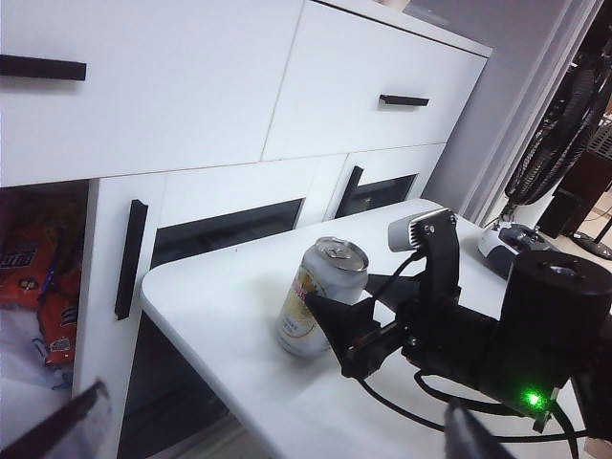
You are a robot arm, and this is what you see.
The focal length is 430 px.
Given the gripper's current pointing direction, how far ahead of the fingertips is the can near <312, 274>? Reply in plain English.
The along-axis distance from the fingertips to the can near <312, 274> works out to 10.1 inches.

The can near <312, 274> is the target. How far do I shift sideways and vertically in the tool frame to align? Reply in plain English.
The alignment correction needed for the can near <312, 274> in the tool frame is 0.2 inches to the right and 5.7 inches down.

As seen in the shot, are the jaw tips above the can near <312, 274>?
No.

